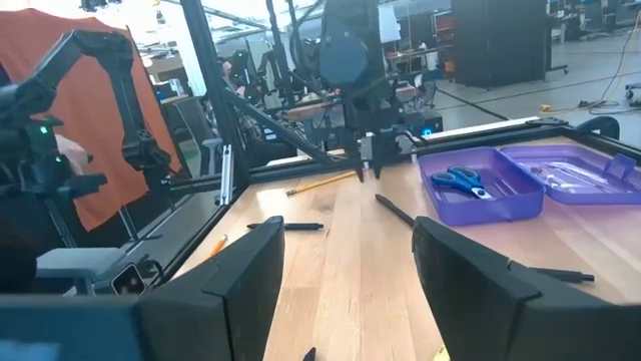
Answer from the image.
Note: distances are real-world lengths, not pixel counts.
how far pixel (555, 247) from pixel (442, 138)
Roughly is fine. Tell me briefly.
Roughly 44 cm in a straight line.
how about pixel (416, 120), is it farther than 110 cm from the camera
Nope.
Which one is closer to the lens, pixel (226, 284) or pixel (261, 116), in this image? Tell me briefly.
pixel (226, 284)
